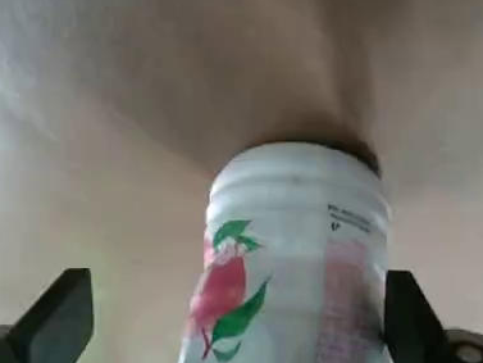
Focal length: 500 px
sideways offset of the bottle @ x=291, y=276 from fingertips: right by 1.5 centimetres
